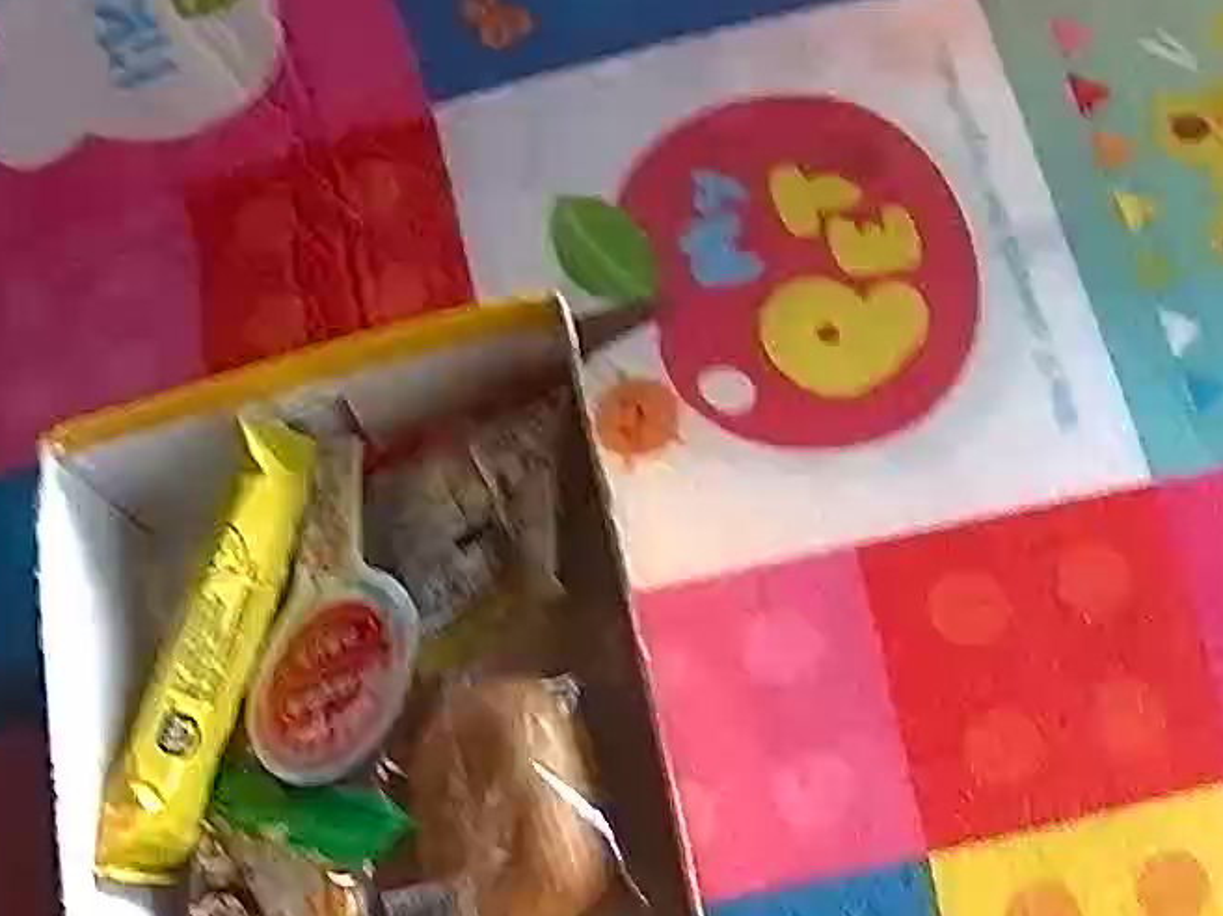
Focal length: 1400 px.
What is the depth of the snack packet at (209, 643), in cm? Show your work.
Physical span ≈ 13.7 cm
Edge pixels: (126, 883), (285, 426)
Apparent span = sqrt((285 - 126)^2 + (883 - 426)^2) = 484 px
Distance from the camera = focal length * physical span / apparent span = 1400 * 13.7 / 484 = 39.6 cm
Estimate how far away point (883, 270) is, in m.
0.424
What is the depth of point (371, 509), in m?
0.400
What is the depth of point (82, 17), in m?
0.435
